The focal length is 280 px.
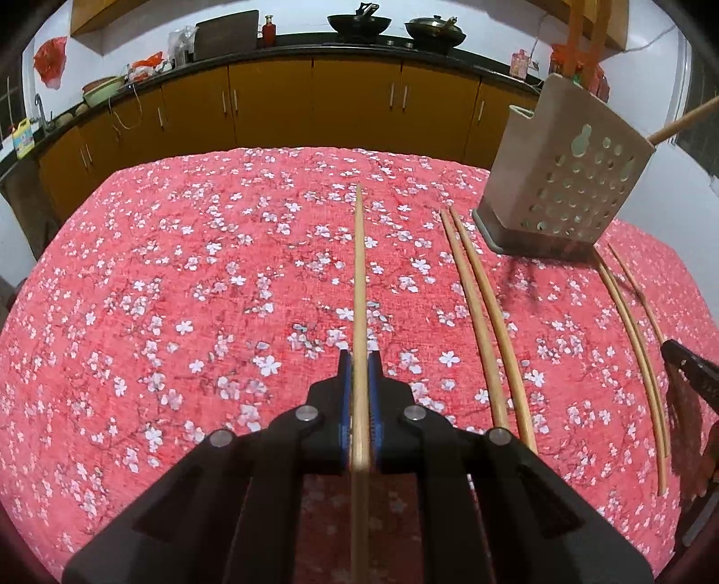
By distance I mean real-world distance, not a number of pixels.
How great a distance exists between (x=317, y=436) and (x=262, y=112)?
1.327 meters

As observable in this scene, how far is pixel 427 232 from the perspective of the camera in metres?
0.199

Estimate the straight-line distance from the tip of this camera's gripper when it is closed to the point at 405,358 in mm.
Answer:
24

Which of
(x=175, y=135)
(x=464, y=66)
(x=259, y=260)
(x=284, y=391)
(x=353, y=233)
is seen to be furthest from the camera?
(x=175, y=135)

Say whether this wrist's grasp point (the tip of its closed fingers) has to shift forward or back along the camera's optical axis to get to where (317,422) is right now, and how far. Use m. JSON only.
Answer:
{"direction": "back", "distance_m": 0.059}

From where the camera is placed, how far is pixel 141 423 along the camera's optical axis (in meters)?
0.093

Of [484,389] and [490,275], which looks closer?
[484,389]

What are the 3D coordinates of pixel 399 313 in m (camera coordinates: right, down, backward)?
(0.023, 0.011, -0.150)

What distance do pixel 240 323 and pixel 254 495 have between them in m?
0.104

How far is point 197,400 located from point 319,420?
7.5 cm

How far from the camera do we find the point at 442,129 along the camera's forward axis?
3.620ft

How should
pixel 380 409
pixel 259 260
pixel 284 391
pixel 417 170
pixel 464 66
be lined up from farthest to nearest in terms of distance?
pixel 464 66
pixel 417 170
pixel 259 260
pixel 284 391
pixel 380 409

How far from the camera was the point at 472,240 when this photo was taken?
0.201m

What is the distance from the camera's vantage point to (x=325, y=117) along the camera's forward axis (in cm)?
105.2

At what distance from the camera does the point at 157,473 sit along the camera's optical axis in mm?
80

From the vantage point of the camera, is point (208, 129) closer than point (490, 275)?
No

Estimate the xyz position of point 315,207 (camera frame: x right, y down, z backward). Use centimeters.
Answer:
(-3.4, -6.7, -20.7)

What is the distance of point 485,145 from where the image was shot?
3.790ft

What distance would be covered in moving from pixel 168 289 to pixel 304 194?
0.132m

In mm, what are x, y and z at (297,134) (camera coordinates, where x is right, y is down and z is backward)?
(-281, -735, -1108)

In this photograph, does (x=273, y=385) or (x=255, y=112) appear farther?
(x=255, y=112)

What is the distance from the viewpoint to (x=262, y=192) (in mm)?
217

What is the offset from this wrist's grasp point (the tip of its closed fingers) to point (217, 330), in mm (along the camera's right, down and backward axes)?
(-75, -15, -2)

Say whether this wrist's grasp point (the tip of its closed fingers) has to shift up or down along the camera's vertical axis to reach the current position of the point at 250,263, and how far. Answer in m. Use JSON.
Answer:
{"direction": "up", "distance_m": 0.053}

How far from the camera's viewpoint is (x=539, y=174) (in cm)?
13.9

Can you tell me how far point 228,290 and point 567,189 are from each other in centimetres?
23.6

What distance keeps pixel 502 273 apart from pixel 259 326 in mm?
164
